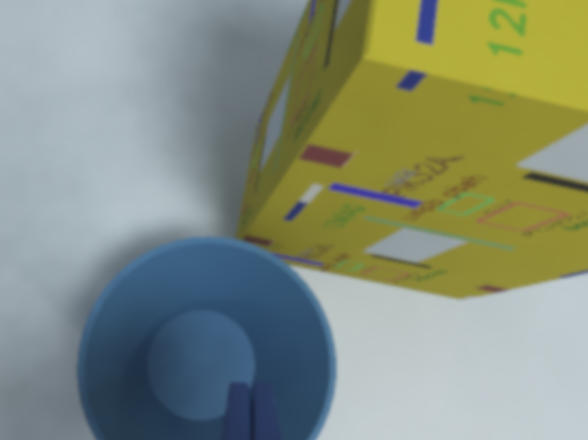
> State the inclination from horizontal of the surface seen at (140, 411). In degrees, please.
64°
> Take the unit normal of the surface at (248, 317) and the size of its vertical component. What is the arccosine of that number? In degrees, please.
63°
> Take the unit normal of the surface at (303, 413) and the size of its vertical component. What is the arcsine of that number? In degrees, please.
25°
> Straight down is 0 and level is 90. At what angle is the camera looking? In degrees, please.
19°
